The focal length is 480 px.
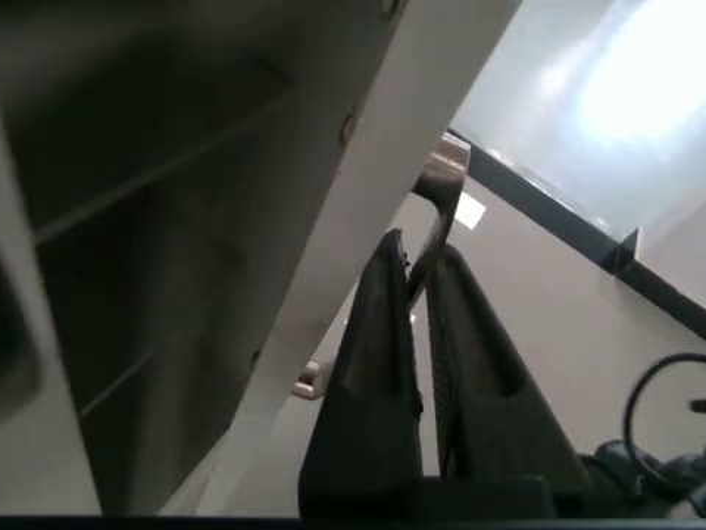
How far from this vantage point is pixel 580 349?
1.16 meters

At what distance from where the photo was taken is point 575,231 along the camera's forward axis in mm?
1471

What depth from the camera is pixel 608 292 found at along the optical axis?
1.34 m

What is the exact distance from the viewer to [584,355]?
1.15 meters

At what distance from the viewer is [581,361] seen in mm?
1136

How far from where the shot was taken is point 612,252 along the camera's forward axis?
143.6 cm

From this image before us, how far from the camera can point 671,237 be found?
1.21 meters

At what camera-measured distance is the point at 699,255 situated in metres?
1.19

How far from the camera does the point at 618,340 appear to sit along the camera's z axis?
4.006 ft
